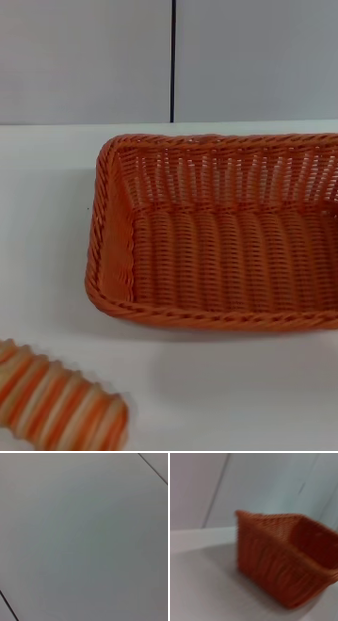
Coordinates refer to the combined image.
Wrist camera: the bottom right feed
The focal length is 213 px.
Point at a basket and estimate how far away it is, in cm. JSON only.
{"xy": [292, 558], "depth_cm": 30.5}
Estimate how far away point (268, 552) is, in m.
0.335
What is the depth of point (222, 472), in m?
0.467
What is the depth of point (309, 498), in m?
0.915
